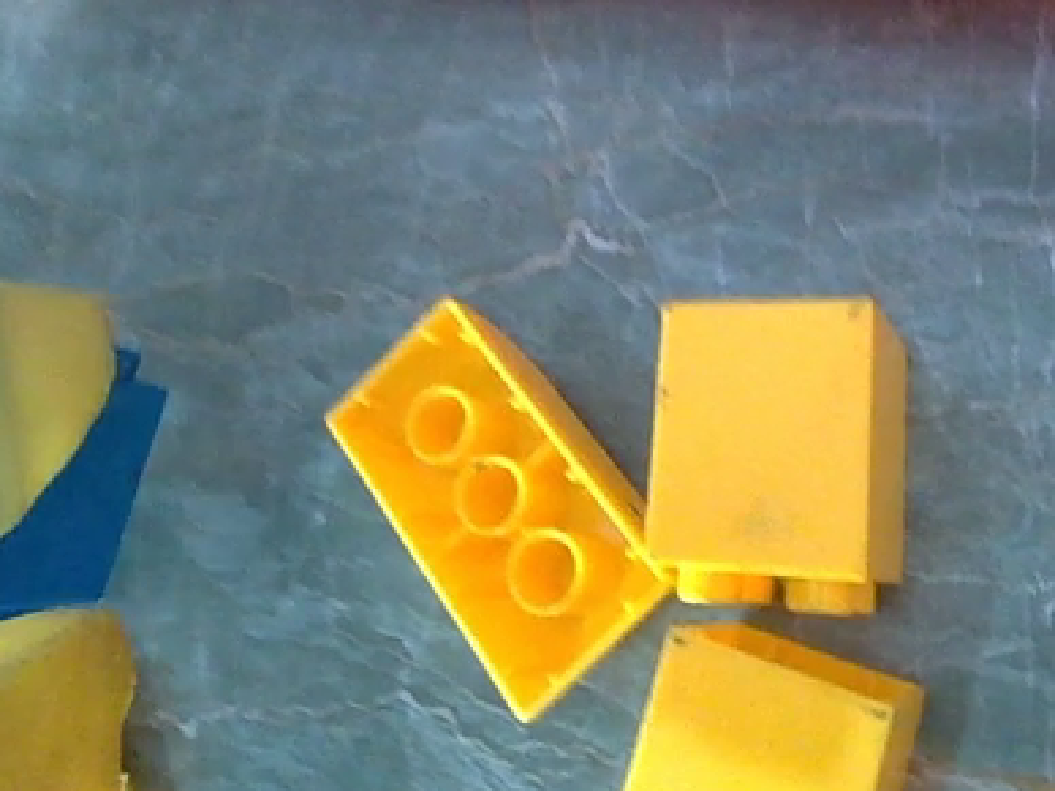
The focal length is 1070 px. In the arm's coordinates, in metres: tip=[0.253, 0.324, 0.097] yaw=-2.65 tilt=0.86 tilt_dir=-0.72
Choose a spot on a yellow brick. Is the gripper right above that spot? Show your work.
Yellow brick: at (781, 392)
Spot straight below the gripper: (855, 648)
Error right in the image ≈ -0.003 m
Error up in the image ≈ 0.035 m
Image right, in the arm's axes = (cos(yaw), sin(yaw)) = (cos(-2.65), sin(-2.65)) = (-0.882, -0.472)
Image up, in the arm's axes = (-sin(yaw), cos(yaw)) = (0.472, -0.882)
Move = error right × image right + error up × image up = -0.003 × (-0.882, -0.472) + 0.035 × (0.472, -0.882) = (0.019, -0.029) m
Goal = tip + move = (0.253, 0.324) + (0.019, -0.029) = (0.272, 0.295) m
Length of the move = √(0.019² + (-0.029)²) = 0.035 m
Lined up (within 0.02 m)? 0.035 ≥ 0.02, so no
